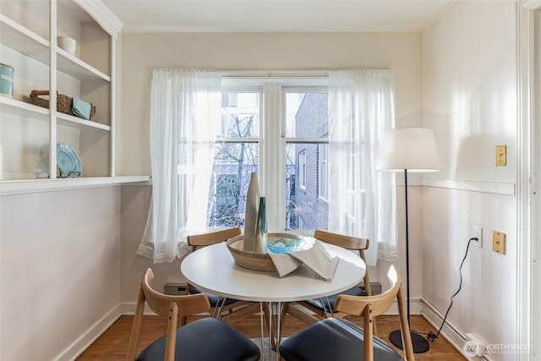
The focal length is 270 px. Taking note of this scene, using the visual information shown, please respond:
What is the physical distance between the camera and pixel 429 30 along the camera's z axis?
2283mm

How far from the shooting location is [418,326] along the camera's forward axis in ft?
7.25

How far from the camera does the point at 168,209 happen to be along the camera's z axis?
2.26 metres

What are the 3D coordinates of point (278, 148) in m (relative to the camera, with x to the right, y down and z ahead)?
(0.07, -0.29, 2.42)

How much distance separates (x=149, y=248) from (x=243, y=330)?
3.38 feet

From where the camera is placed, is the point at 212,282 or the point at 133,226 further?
the point at 133,226

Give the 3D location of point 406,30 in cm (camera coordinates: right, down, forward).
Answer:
(118, -131, 236)

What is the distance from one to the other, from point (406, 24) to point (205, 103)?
1823 millimetres

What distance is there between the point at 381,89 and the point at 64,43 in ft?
7.42

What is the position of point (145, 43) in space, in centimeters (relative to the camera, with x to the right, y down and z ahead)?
(-109, -119, 235)

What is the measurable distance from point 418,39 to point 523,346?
2.31 metres

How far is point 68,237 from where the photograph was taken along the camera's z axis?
178 cm

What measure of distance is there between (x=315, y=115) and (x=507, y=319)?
1897 mm

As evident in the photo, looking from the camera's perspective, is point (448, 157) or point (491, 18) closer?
point (491, 18)

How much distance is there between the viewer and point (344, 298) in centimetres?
97

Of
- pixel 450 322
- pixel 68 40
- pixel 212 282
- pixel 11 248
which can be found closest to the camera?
pixel 212 282

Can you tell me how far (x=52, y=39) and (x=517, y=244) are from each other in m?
2.73

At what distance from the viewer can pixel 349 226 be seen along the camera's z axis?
227cm

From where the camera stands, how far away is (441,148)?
2.15 m

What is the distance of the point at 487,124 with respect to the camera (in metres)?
1.69

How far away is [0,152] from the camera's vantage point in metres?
1.33

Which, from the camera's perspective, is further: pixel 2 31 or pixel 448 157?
pixel 448 157

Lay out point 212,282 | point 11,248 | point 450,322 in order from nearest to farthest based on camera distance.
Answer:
point 212,282
point 11,248
point 450,322
